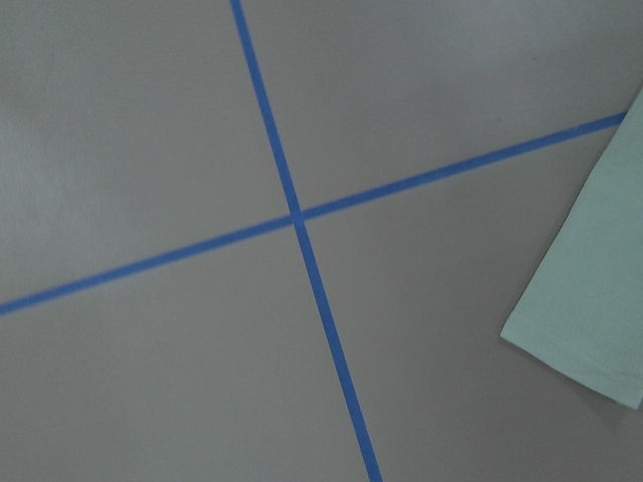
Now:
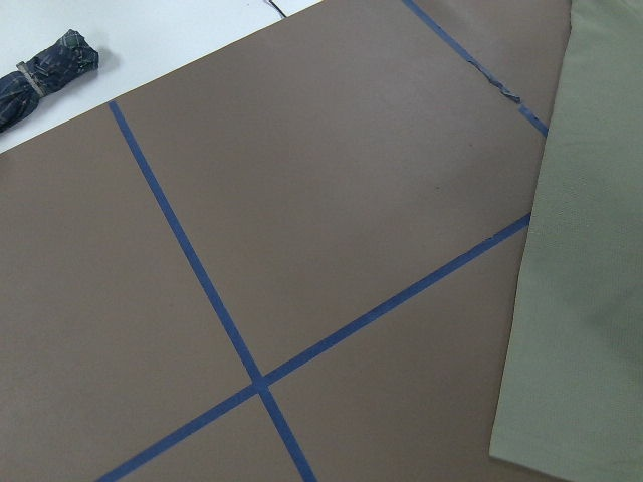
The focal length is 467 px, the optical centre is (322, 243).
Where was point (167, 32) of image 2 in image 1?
out of view
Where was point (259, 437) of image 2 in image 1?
[286, 264]
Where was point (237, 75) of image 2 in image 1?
out of view
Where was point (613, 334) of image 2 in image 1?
out of view
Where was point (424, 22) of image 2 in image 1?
out of view
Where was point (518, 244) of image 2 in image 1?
[601, 142]
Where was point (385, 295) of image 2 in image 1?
[443, 161]
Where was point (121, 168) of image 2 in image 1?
out of view
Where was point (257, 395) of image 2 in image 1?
[292, 226]
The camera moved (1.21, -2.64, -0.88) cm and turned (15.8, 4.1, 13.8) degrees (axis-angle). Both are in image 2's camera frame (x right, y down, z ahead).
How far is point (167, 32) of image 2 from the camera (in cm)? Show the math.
Match in image 1: out of view, so can't triangulate
Depth ≈ 76.8 cm
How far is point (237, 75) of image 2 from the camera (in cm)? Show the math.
Match in image 1: out of view, so can't triangulate
Depth ≈ 58.4 cm
